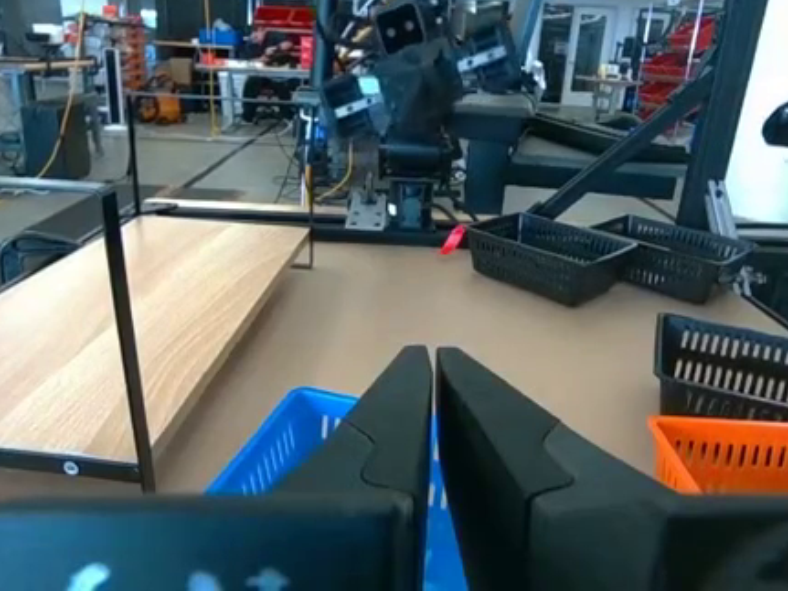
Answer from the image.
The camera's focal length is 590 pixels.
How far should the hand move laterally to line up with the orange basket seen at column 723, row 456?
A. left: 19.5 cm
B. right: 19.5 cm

B

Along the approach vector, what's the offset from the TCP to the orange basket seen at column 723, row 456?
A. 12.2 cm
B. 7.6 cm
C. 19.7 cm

C

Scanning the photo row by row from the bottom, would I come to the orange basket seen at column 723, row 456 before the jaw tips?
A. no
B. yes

B

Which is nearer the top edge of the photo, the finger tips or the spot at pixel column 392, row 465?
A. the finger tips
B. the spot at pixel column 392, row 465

A

